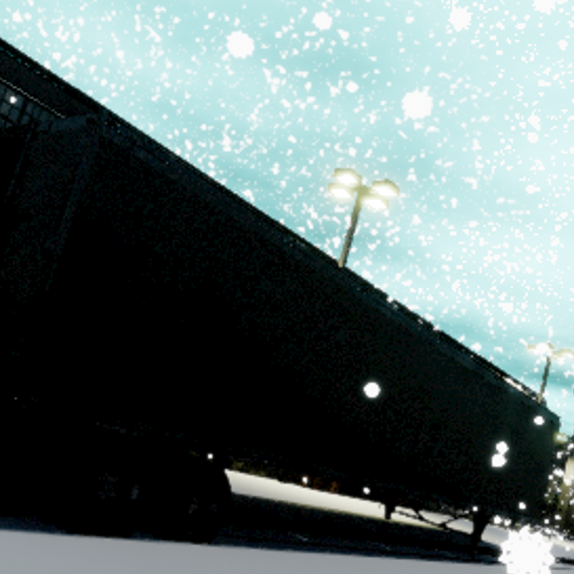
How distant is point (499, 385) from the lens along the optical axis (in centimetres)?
1414

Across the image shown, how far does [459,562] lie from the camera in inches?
527

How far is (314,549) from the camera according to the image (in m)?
9.63

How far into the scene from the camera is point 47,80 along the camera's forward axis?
52.8ft

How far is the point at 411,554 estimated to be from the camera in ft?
40.4

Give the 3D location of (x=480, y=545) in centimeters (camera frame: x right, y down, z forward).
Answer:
(459, 620, 1555)

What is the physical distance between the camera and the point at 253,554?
7966mm

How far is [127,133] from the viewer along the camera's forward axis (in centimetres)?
665

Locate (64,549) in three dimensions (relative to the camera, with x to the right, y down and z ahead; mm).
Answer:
(-1933, 2304, 5657)

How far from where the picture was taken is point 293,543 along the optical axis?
9.71m

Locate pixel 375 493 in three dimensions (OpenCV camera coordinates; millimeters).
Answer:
(3277, 7754, 24446)

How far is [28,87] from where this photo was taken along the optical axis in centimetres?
1576
